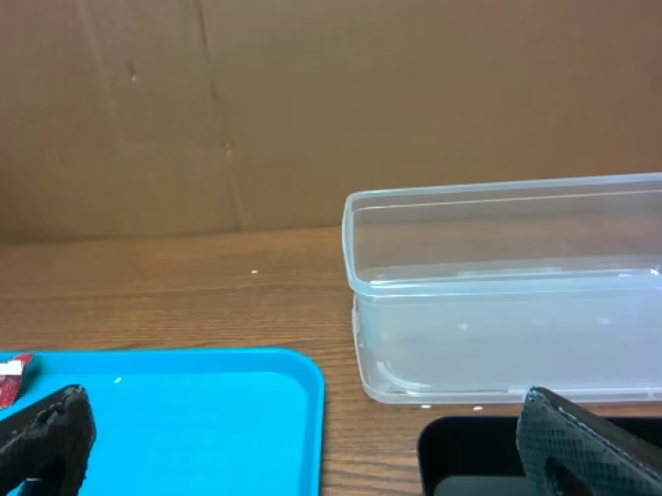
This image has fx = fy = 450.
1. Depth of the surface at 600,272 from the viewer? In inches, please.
18.5 in.
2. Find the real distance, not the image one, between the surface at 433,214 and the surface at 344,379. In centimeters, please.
18.5 cm.
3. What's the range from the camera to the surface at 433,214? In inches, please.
17.5 in.
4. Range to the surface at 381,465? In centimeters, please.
29.4 cm.
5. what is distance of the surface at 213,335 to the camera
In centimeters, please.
43.0 cm.
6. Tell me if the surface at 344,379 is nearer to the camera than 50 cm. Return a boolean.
True
